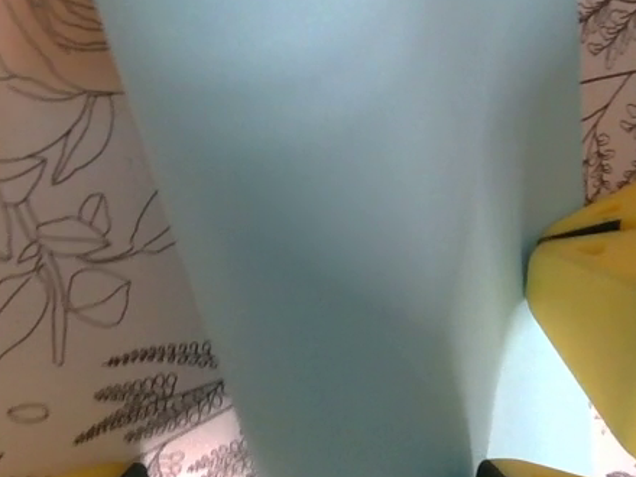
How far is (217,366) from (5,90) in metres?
0.05

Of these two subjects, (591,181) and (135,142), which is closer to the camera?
(135,142)

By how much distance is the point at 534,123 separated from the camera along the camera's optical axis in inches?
4.39

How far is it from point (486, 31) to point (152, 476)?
96mm

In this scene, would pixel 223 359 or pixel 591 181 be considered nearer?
pixel 223 359

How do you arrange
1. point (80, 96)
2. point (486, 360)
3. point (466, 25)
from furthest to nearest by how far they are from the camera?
point (486, 360), point (466, 25), point (80, 96)

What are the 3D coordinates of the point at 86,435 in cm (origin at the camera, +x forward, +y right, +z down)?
(8.6, -3.7, 3.1)

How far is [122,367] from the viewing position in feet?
0.28

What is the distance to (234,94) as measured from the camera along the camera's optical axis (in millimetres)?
80

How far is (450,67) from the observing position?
9.7 cm

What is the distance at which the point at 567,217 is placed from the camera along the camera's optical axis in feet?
0.40

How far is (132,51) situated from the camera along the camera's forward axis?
77 mm

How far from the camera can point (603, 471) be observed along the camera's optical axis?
0.15 m

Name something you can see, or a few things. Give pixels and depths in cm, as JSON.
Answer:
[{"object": "paper", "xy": [340, 221], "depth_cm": 9.0}]

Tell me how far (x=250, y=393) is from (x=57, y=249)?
0.04 meters

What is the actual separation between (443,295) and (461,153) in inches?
1.01

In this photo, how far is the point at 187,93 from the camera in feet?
0.26

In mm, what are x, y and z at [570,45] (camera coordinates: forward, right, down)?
(112, 49, -37)
